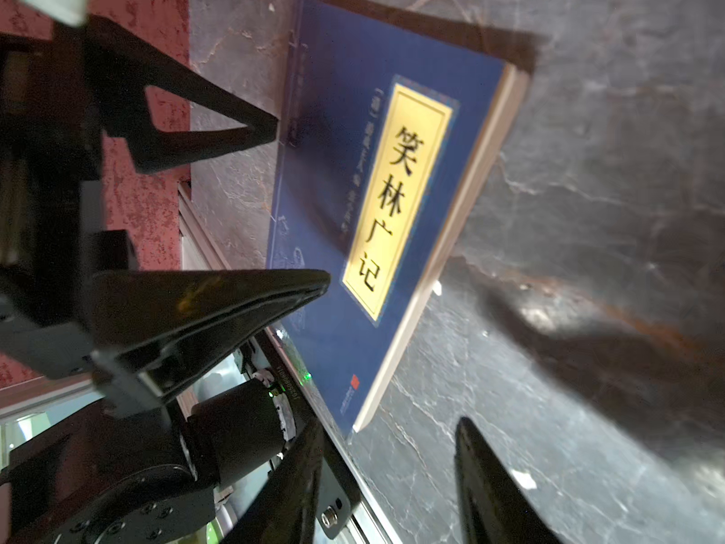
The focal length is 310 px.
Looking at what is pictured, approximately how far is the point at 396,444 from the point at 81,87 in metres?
0.20

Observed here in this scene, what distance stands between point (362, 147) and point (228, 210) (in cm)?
21.3

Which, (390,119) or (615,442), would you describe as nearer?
(615,442)

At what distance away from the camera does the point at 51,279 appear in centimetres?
10.0

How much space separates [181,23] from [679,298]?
0.45 meters

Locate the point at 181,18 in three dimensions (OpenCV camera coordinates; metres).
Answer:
(-0.189, -0.250, 0.331)

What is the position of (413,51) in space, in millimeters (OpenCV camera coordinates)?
(19, -75, 109)

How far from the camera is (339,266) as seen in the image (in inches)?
6.47

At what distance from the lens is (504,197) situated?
4.12 inches

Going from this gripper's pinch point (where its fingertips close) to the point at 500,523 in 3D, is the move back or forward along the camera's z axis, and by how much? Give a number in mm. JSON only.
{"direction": "back", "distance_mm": 37}

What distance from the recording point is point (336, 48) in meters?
0.14

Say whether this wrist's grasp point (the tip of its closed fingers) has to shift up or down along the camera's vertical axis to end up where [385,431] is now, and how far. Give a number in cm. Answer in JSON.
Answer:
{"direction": "down", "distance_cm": 4.1}

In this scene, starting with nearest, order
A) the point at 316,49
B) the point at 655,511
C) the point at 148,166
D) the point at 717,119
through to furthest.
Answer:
the point at 717,119
the point at 655,511
the point at 316,49
the point at 148,166

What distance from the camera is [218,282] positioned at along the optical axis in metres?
0.10

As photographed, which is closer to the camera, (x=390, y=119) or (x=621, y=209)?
(x=621, y=209)

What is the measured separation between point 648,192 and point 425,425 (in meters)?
0.13

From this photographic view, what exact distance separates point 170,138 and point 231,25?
0.12 meters

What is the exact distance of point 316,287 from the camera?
13.6cm

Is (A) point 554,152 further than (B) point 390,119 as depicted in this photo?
No

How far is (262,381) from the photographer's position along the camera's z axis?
26.5 centimetres

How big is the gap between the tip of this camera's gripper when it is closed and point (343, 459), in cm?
15.4

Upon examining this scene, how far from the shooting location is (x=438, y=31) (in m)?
0.11

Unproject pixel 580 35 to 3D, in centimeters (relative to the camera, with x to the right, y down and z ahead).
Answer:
(6.1, -6.2, 8.0)

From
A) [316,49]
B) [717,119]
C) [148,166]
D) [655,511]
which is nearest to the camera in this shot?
[717,119]

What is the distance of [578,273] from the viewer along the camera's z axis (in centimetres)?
9.2

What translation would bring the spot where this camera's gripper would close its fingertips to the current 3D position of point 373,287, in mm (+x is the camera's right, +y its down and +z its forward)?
(0, -42, 51)

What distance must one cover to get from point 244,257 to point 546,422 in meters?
0.27
